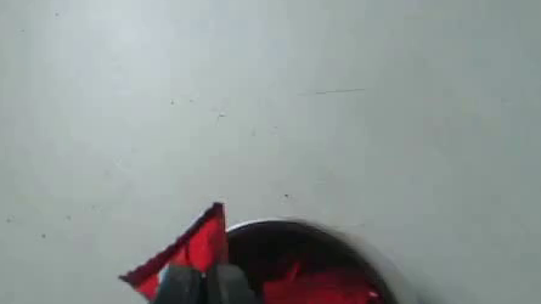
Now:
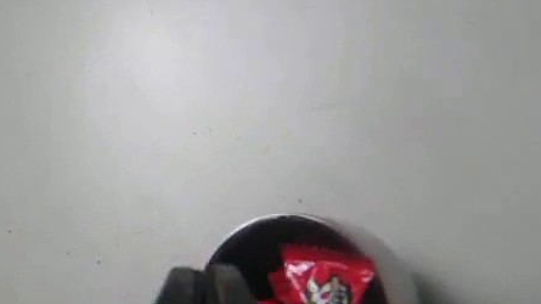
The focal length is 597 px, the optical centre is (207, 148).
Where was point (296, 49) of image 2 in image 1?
[300, 19]
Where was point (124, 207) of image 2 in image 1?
[81, 177]
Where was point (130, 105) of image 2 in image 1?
[100, 60]
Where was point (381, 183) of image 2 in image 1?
[382, 184]
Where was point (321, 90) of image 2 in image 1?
[324, 70]
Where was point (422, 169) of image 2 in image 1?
[431, 174]
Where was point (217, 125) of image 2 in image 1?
[199, 96]
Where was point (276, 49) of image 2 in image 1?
[277, 16]
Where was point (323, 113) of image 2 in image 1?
[324, 97]
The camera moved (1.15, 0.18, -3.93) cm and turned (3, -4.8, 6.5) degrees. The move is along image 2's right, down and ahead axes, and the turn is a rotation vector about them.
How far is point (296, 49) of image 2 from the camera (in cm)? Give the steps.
In image 1: (300, 19)
Lens distortion: small
Corrected for the turn = (300, 19) rotated by (-3, 4.8, -6.5) degrees = (337, 37)
Shift in x = 337 - 296 = 41 px
Pixels from centre = 337 - 207 = 130 px
Depth = (focal length × move right - pixels from centre × move ahead) / shift = (597 × 1.15 - 130 × (-3.93)) / 41 = (686.55 - (-510.9)) / 41 = 1197.45 / 41 = 29.2 cm
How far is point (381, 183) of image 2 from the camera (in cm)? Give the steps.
In image 1: (382, 184)
Lens distortion: small
Corrected for the turn = (382, 184) rotated by (-3, 4.8, -6.5) degrees = (443, 193)
Shift in x = 443 - 381 = 62 px
Pixels from centre = 443 - 207 = 236 px
Depth = (focal length × move right - pixels from centre × move ahead) / shift = (597 × 1.15 - 236 × (-3.93)) / 62 = (686.55 - (-927.48)) / 62 = 1614.03 / 62 = 26.0 cm
